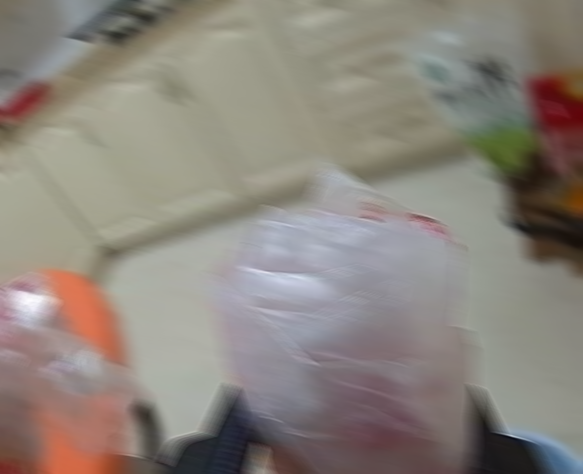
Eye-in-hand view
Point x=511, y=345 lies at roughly 93.6 cm from the camera.
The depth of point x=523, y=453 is 8.4 cm.
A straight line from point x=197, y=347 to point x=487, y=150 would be 103.2 cm long.
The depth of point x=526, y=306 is 98.7 cm.
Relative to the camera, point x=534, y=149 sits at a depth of 117.7 cm.
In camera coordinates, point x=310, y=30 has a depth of 128.4 cm.
